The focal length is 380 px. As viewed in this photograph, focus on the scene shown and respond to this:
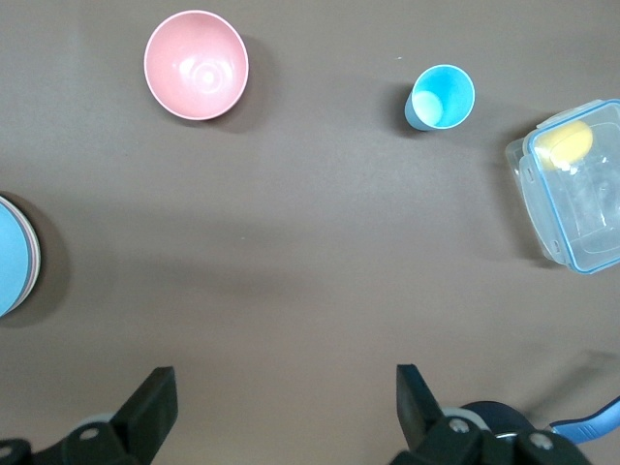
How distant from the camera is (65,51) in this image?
537mm

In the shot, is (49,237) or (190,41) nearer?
(190,41)

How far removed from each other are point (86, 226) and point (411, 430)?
580 mm

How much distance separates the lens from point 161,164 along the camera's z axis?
1.810 feet

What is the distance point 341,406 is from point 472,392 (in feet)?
0.676

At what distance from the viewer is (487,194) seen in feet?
1.814

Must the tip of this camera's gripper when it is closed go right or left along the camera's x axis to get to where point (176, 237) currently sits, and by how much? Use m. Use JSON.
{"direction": "left", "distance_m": 0.193}

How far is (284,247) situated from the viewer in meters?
0.561

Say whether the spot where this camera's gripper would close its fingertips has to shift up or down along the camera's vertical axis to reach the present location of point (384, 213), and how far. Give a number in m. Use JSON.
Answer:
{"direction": "up", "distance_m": 0.090}

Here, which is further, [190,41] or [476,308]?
[476,308]

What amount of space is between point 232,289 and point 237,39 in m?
0.352

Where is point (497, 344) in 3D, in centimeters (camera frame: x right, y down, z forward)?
(28.6, 17.1, 57.5)

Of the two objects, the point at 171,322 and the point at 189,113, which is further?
the point at 171,322

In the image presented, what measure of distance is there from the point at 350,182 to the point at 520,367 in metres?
0.392

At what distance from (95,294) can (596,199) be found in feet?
2.415

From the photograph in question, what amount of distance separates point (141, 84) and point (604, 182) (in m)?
0.661

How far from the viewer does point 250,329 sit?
1.881ft

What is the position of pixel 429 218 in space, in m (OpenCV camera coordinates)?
(0.174, -0.023, 0.557)

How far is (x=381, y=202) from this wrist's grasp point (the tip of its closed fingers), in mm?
420

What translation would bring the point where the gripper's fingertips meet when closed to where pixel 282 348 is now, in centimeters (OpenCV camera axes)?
(-3.5, 11.6, 41.2)

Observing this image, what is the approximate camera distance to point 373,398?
58.3 centimetres

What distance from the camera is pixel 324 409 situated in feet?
1.920

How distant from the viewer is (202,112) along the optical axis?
0.527 meters

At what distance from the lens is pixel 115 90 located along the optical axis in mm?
541

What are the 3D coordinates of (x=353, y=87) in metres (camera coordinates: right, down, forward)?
(0.059, -0.211, 0.539)
